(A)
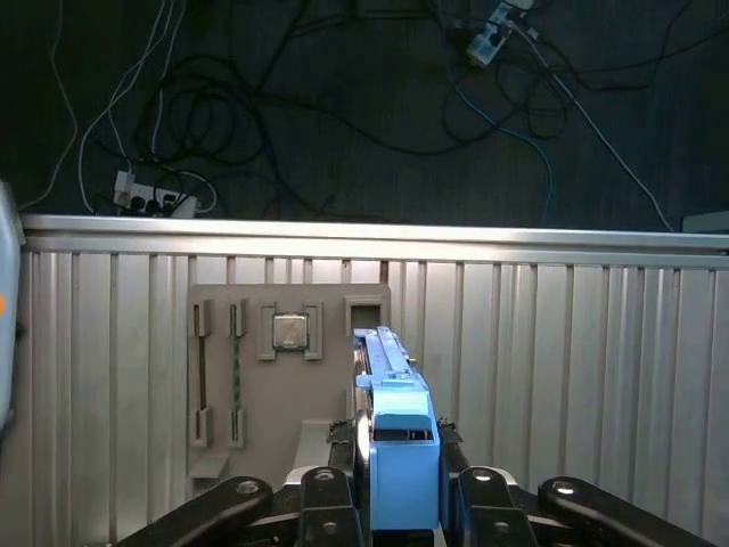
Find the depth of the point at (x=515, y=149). 129.4 centimeters.
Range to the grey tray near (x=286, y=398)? 46.2 centimeters.
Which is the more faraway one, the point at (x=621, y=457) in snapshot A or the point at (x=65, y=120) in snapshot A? The point at (x=65, y=120) in snapshot A.
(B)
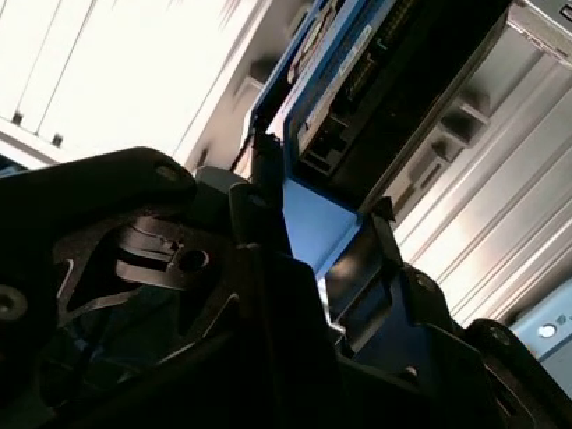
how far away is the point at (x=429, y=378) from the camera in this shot 9.3 centimeters.
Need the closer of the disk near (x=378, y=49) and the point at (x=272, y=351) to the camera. The point at (x=272, y=351).
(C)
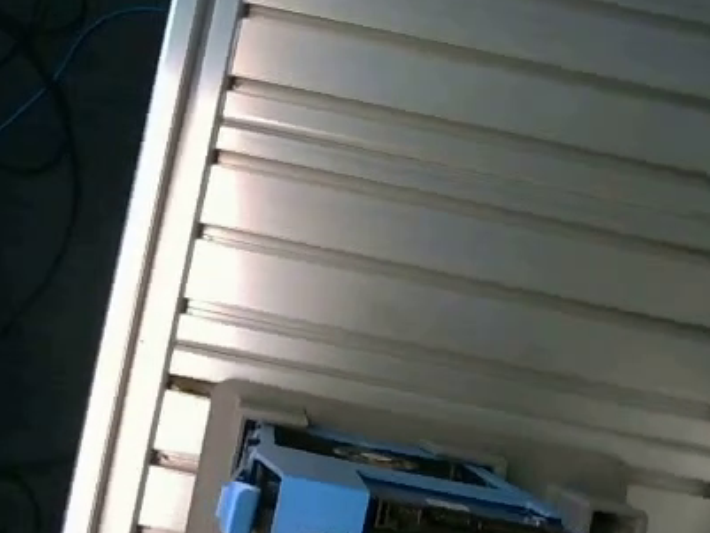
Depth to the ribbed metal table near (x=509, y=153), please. 38.0 centimeters.
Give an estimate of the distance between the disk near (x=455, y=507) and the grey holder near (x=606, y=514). 16.4 centimeters.
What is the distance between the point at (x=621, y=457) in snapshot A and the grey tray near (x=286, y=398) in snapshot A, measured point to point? 36.7 centimeters.
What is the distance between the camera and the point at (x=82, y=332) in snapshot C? 110.4 centimeters.
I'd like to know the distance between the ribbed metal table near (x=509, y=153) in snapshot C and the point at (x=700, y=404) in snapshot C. 16.4 centimeters.
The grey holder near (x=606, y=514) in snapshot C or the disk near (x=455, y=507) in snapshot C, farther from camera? The grey holder.
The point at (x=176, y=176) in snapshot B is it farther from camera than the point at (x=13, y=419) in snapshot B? Yes.
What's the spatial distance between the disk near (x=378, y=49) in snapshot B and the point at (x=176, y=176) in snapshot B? 6.0 centimeters.
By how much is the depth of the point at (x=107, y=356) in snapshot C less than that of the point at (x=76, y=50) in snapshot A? 92.5 centimeters.
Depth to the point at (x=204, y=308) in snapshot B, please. 10.2 centimeters.
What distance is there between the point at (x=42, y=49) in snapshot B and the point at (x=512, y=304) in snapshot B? 52.3 centimeters.
